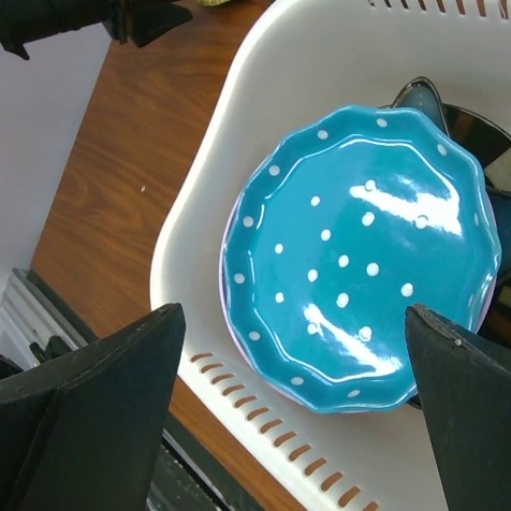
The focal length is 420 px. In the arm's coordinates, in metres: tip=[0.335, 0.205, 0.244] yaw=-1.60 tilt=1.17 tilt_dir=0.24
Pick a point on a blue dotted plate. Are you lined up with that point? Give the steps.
Blue dotted plate: pixel (363, 221)
Where the gripper would land if lowered vertically: (448, 333)
Error right in the picture ≈ -0.023 m
Error up in the picture ≈ 0.068 m
Picture right, in the arm's axes = (cos(yaw), sin(yaw)) = (cos(-1.60), sin(-1.60)) = (-0.029, -1.000)
Picture up, in the arm's axes = (-sin(yaw), cos(yaw)) = (1.000, -0.029)
Move = error right × picture right + error up × picture up = -0.023 × (-0.029, -1.000) + 0.068 × (1.000, -0.029) = (0.069, 0.021) m
New position = tip + move = (0.335, 0.205) + (0.069, 0.021) = (0.404, 0.226) m
Length of the move = √(0.069² + 0.021²) = 0.072 m
Lined up (within 0.02 m)? 0.072 ≥ 0.02, so no
